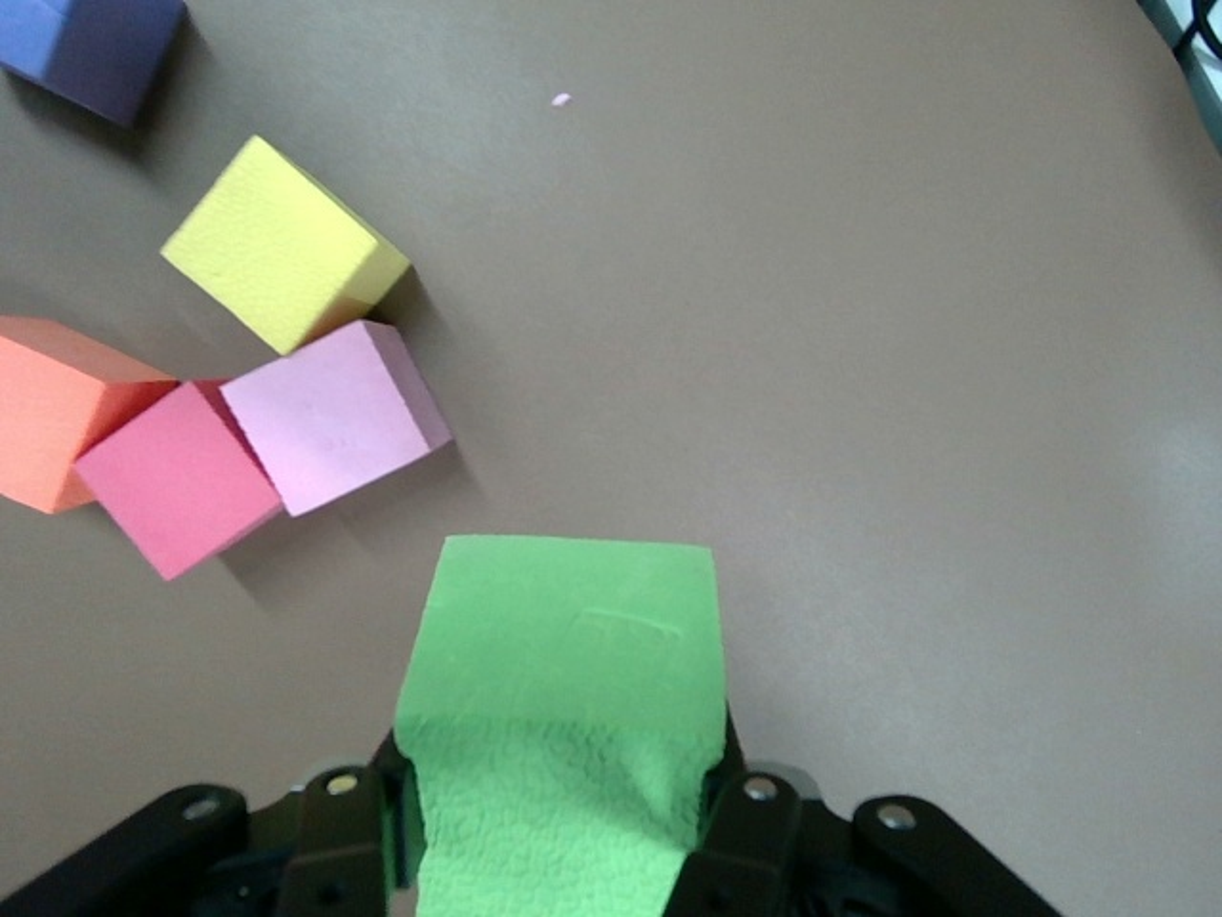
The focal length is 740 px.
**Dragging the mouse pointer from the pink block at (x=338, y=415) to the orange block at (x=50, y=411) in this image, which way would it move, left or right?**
left

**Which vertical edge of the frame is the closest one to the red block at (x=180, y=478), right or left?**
left

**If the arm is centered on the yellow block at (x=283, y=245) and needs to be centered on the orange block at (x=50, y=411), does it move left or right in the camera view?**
left

